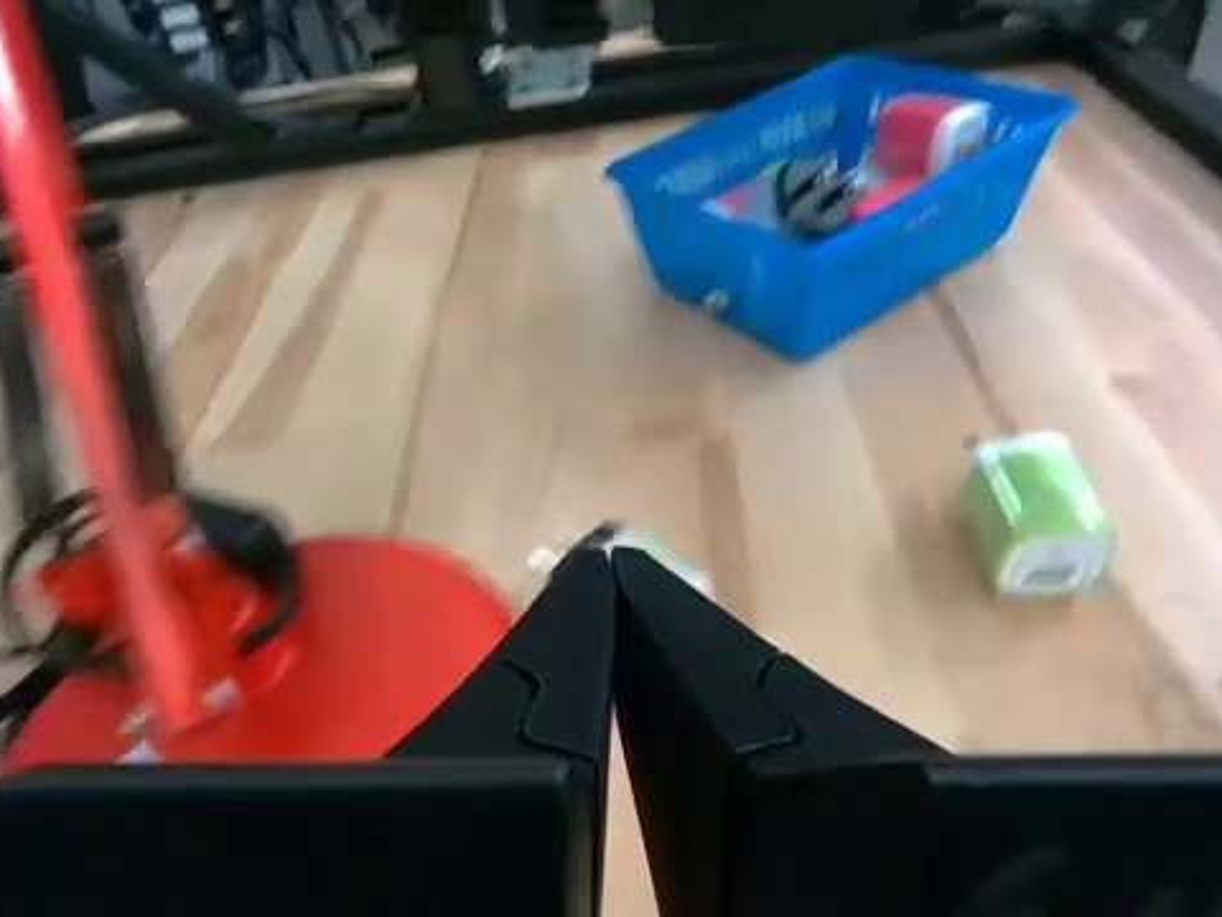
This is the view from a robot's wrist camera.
(1) How long is the green block located at <1032, 513> at its longest point, in mm?
Solution: 46 millimetres
(2) Is the blue tray located at <836, 194> nearer to the camera than the green block located at <1032, 513>, or the other way round?
Solution: the green block
